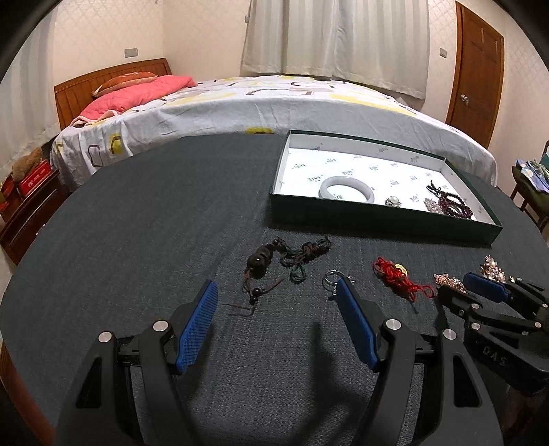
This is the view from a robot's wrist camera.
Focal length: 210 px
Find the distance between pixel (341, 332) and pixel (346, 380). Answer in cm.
3.7 cm
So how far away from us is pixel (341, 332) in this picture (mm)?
133 mm
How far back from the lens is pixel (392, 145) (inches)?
12.8 in
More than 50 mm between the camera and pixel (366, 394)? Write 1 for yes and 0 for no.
1
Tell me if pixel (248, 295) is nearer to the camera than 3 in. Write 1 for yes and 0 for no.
0
